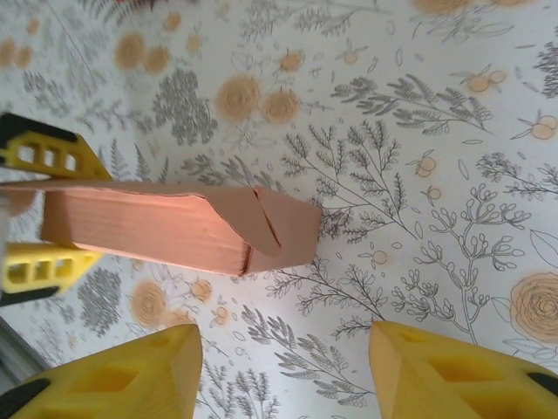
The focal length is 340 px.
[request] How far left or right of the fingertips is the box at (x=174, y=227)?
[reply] Something like 5.3 cm to the left.
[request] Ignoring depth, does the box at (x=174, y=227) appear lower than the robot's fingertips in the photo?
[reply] No.
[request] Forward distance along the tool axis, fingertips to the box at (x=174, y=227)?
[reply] Close to 7.8 cm.
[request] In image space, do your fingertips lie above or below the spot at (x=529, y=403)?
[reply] In the image, the fingertips are above the spot at (x=529, y=403).
